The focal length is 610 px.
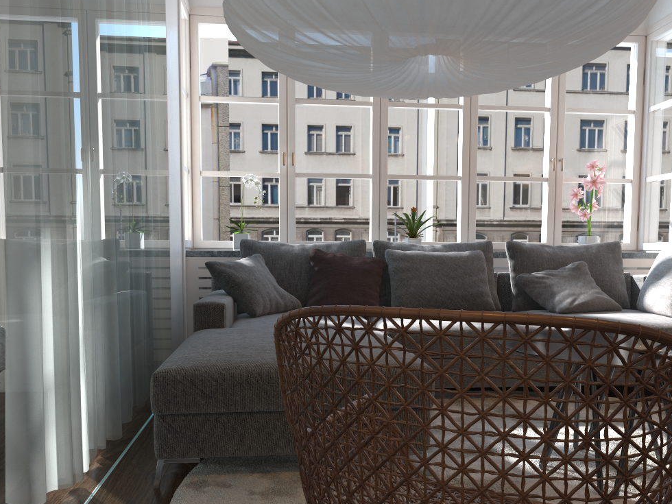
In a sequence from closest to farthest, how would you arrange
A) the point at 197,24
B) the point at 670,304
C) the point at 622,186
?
the point at 670,304 < the point at 197,24 < the point at 622,186

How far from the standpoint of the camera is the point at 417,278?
377 cm

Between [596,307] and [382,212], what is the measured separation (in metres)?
1.68

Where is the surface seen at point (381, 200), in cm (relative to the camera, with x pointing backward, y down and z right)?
(-459, -38, 34)

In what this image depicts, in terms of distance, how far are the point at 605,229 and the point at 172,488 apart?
52672 mm

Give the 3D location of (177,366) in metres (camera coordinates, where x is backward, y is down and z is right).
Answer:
(-2.03, 0.39, -0.53)

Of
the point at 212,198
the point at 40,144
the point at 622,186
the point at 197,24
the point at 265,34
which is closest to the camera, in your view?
the point at 40,144

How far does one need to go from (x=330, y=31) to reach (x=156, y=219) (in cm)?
159

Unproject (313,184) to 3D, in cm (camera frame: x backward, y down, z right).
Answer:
(-6017, -653, -218)

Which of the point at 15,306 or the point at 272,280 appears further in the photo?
the point at 272,280

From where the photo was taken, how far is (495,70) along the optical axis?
7.29ft

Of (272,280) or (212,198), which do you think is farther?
(212,198)

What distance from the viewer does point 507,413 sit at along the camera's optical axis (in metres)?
2.93

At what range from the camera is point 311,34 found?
6.43 feet

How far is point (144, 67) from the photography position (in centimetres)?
290

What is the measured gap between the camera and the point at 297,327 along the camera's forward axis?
990 millimetres

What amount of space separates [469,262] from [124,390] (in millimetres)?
2297

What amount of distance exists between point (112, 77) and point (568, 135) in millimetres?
53336

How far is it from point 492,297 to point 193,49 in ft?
8.92

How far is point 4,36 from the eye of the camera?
140 cm

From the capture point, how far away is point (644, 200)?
4.74m

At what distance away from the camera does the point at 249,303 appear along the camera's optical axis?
3.35m
